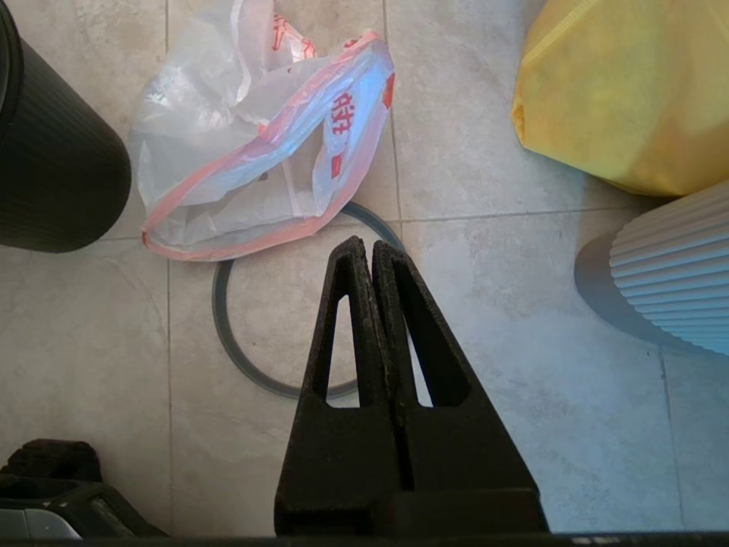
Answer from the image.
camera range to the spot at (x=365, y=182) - 64.3 centimeters
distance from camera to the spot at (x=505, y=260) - 62.9 centimeters
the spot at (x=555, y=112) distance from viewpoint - 57.2 centimeters
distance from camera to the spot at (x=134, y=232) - 63.4 centimeters
